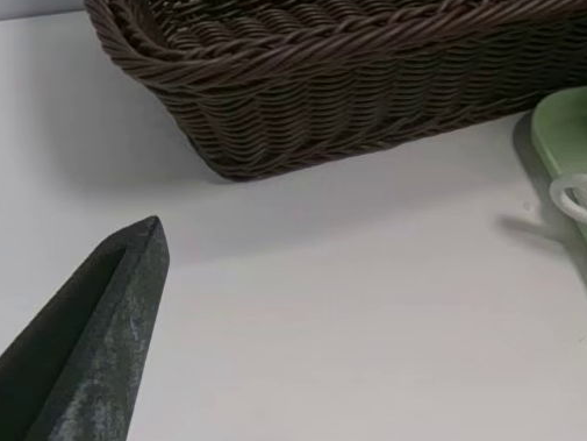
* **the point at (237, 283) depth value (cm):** 35.0
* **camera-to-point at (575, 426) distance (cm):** 28.5
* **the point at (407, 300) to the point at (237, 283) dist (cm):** 7.8
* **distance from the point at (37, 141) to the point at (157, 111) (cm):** 6.5
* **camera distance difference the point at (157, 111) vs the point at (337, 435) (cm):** 14.5
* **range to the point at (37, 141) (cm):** 42.8
